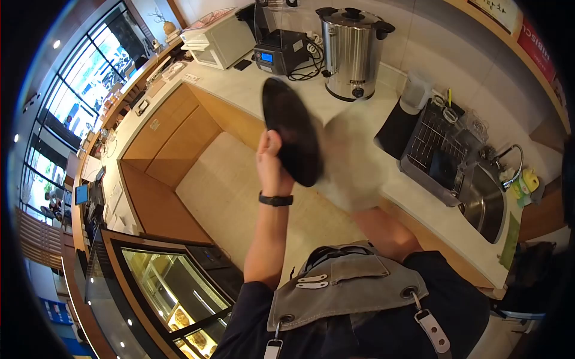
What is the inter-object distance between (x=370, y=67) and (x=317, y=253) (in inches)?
30.18

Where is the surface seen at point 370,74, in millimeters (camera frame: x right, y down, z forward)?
(339, -482, 679)

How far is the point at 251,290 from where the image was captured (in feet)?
1.153

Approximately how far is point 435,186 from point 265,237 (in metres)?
0.624

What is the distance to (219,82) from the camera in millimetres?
1032

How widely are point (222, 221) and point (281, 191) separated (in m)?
1.488

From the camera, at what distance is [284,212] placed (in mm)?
374

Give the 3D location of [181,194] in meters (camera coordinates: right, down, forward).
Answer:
(-1.281, 0.156, 1.804)

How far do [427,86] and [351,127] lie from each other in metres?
0.590

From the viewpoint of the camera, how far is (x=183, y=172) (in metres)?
1.834

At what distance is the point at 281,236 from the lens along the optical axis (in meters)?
0.378

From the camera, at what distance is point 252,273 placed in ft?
1.200

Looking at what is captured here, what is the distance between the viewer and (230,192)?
5.539 feet

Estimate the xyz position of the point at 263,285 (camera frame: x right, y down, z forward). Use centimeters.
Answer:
(-7.0, 23.4, 35.9)

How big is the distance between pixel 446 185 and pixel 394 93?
545mm

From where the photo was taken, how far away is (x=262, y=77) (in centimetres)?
92.9

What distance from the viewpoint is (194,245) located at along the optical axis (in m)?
1.201
